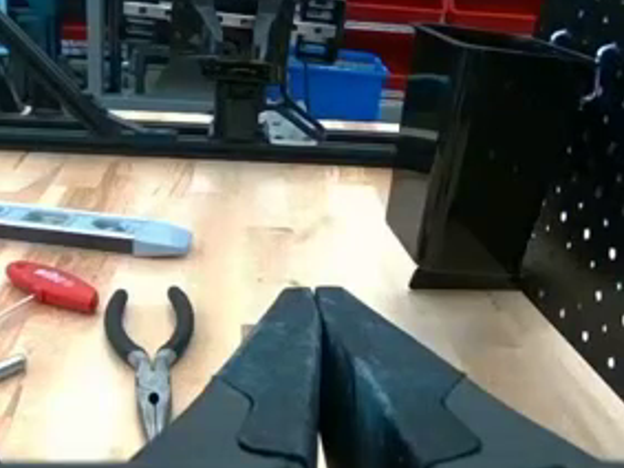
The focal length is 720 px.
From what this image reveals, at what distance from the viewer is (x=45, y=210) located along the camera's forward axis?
55.6cm

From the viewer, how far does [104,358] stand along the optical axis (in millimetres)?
408

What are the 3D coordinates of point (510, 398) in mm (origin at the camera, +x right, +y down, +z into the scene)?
(109, 91, 416)

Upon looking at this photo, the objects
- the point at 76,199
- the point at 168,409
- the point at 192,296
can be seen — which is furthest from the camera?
the point at 76,199

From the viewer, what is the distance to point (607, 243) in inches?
16.46

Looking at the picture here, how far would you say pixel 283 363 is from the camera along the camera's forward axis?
0.08 metres

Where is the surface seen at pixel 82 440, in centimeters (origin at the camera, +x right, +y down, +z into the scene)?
(-11.2, 10.0, 34.4)

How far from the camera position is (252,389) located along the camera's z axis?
0.07 m

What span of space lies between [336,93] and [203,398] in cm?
274.7

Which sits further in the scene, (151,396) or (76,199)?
(76,199)

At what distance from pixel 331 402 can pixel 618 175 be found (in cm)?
36.2

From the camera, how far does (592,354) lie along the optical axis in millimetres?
442

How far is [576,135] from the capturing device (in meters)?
0.45

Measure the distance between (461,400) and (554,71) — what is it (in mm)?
380

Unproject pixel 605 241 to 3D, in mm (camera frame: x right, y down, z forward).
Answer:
(164, 4, 420)

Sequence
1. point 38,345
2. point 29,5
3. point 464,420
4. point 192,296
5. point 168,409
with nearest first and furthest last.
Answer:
point 464,420, point 168,409, point 38,345, point 192,296, point 29,5

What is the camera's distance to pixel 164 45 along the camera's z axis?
0.56m

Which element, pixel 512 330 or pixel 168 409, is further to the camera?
pixel 512 330

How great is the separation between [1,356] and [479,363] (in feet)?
0.93

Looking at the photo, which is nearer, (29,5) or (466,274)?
(466,274)

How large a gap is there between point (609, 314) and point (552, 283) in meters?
0.07

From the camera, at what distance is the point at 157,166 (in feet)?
2.35
